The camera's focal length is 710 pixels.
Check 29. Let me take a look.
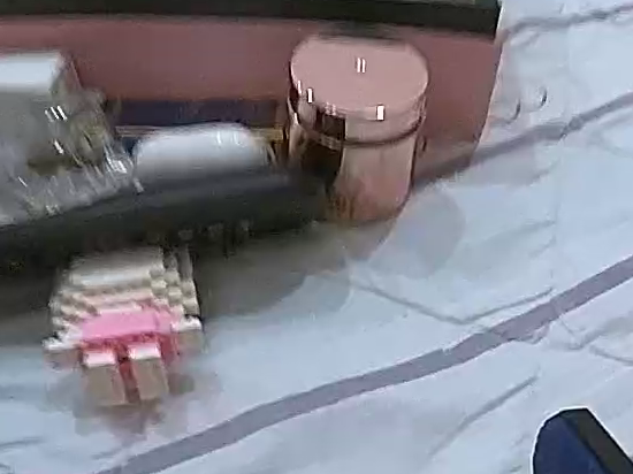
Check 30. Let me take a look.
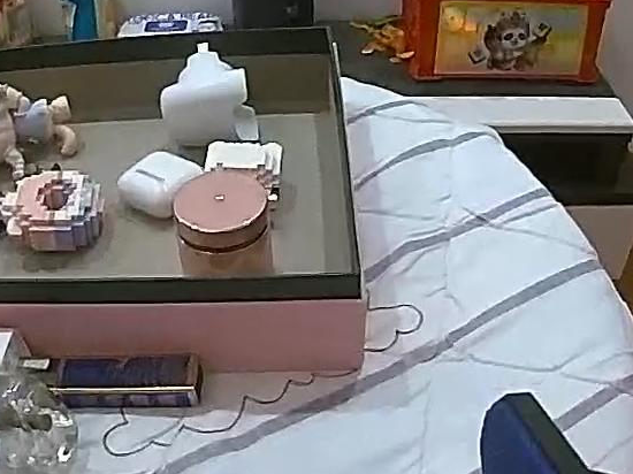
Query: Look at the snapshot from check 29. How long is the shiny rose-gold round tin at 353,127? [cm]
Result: 5.9 centimeters
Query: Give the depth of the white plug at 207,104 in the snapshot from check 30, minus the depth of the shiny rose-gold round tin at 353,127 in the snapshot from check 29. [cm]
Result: 21.1 centimeters
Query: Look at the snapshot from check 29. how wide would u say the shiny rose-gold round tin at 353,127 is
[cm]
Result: 4.2 centimeters
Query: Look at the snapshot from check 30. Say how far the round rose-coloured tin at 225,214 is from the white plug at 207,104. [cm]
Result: 11.8 centimeters
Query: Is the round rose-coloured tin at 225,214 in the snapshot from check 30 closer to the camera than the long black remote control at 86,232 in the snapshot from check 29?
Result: Nope
